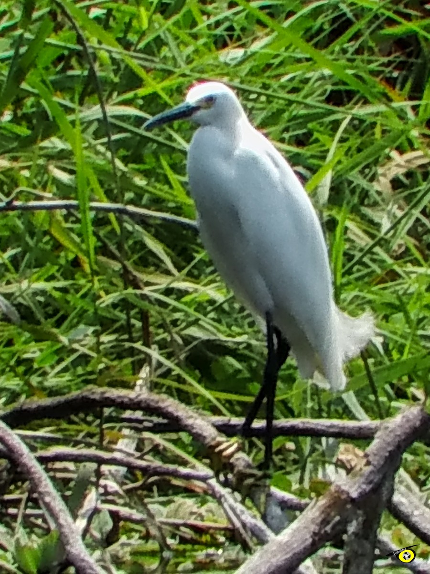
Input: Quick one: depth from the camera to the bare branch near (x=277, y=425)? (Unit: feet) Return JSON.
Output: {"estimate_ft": 6.5}
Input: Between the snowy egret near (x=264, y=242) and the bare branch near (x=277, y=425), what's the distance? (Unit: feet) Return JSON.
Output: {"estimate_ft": 0.8}
